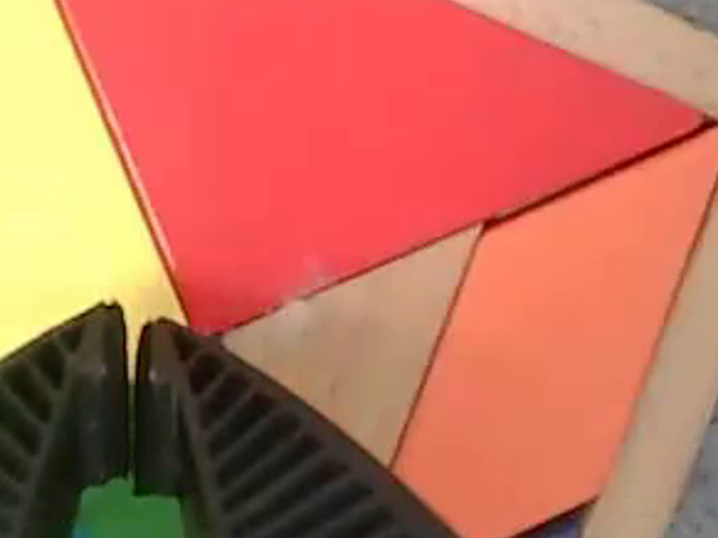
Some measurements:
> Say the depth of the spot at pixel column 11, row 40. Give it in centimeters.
13.3 centimeters.
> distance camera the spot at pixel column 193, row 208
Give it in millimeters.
138 millimeters.
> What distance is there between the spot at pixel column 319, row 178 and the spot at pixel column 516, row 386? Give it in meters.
0.036 meters.
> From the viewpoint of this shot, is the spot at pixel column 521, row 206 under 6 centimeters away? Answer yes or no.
No.
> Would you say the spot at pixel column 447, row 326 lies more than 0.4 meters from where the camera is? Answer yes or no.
No.
